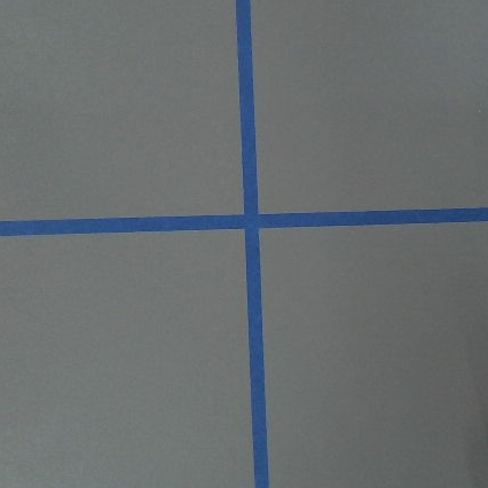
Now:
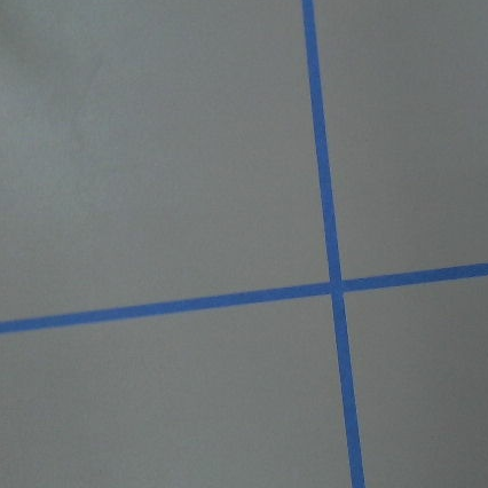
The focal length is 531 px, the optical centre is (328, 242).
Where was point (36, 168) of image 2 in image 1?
out of view
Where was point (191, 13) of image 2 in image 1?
out of view
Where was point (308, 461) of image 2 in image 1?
[204, 412]
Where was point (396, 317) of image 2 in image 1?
[317, 261]
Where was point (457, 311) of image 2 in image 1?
[384, 259]
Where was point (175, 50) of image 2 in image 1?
out of view
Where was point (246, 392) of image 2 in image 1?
[137, 334]
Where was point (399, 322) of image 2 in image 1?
[319, 267]
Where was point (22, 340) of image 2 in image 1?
out of view
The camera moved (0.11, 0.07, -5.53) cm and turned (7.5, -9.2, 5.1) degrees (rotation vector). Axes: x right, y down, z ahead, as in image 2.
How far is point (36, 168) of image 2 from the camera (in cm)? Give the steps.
Match in image 1: out of view, so can't triangulate
Depth by eye ~ 47.4 cm
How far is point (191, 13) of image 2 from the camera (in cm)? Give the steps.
Match in image 1: out of view, so can't triangulate
Depth by eye ~ 48.1 cm
